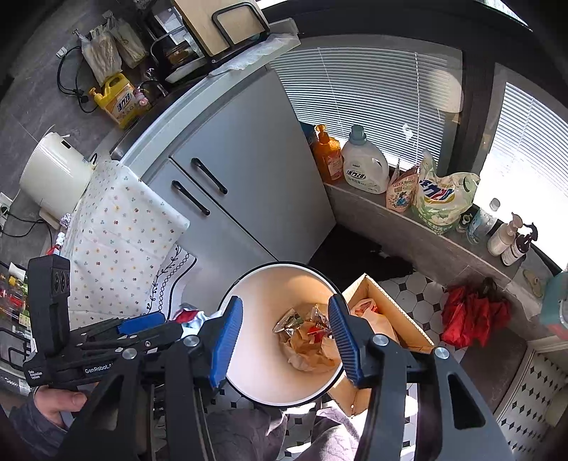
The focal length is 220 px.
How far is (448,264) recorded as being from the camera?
63.3cm

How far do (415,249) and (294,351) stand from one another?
59.2 cm

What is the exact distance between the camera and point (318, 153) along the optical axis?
2.228ft

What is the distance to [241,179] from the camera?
51.2cm

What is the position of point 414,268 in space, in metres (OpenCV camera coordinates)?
(0.600, 0.119, 0.868)

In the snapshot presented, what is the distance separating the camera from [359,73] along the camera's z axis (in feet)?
1.374

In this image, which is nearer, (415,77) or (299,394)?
(299,394)

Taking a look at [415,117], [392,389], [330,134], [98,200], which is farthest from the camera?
[330,134]

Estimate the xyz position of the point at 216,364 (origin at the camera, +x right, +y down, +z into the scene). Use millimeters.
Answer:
(-24, 43, 66)

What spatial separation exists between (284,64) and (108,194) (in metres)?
0.622

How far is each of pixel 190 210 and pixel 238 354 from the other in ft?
1.035

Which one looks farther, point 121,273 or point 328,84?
point 328,84

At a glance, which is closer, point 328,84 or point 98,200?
point 98,200

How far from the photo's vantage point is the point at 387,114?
486 millimetres

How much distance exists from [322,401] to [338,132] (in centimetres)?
109.2

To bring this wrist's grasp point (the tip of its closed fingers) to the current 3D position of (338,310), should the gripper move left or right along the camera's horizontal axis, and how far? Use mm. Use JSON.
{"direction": "right", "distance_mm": 25}

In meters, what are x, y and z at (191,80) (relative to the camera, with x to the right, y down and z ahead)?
(-0.254, -0.449, 0.439)

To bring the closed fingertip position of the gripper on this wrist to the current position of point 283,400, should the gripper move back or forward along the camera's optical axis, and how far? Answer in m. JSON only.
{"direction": "forward", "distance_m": 0.142}

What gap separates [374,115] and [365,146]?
0.105 metres

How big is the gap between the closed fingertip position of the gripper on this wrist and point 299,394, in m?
0.270

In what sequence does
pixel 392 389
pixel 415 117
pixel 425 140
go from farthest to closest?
1. pixel 425 140
2. pixel 415 117
3. pixel 392 389

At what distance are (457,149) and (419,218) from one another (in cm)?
25.8

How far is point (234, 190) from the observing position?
51.2 centimetres

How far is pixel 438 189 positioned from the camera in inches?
17.74

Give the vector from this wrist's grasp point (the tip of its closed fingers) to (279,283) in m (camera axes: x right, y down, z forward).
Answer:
(-0.010, 0.042, 0.290)

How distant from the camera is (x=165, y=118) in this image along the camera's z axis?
329 mm

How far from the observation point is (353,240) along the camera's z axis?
100.5 centimetres
